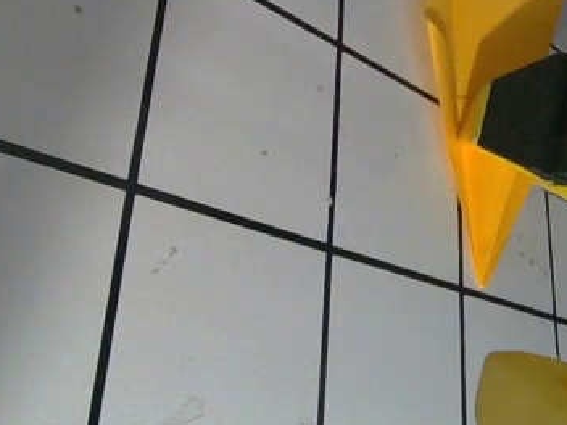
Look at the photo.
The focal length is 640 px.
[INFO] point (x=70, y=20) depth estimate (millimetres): 207
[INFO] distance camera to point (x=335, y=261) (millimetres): 282
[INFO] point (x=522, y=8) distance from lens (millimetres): 338
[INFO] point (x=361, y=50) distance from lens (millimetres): 319
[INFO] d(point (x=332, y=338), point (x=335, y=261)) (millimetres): 32
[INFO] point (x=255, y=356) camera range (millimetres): 244
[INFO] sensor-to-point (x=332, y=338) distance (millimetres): 274
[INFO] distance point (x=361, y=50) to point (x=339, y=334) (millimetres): 139
